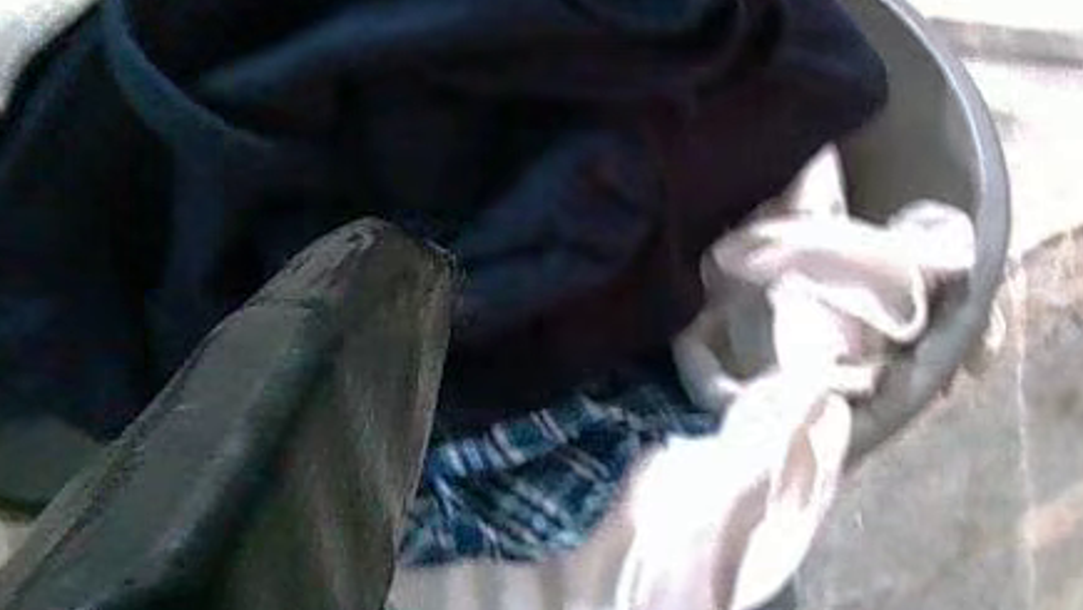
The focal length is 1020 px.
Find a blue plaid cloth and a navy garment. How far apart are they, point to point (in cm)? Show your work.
Blue plaid cloth: at (516, 491), depth ≈ 28.4 cm
Navy garment: at (539, 36), depth ≈ 26.0 cm
Difference across the image ≈ 12.2 cm
Depth difference = 28.4 − 26.0 = 2.4 cm
Distance = √(difference across the image² + depth difference²) = √(12.2² + 2.4²) = 12.4 cm
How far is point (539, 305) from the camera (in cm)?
28.2
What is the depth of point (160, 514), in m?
0.06
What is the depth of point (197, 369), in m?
0.07
